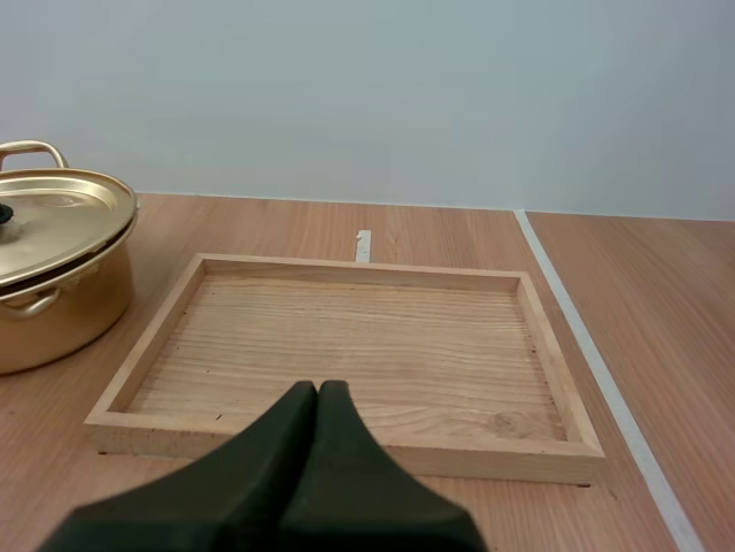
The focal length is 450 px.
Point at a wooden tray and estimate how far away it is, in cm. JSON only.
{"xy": [448, 355], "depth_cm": 29.1}
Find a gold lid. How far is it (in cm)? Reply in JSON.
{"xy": [67, 212], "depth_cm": 29.7}
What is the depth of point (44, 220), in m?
0.283
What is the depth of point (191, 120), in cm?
43.7
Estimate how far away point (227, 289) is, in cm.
33.8
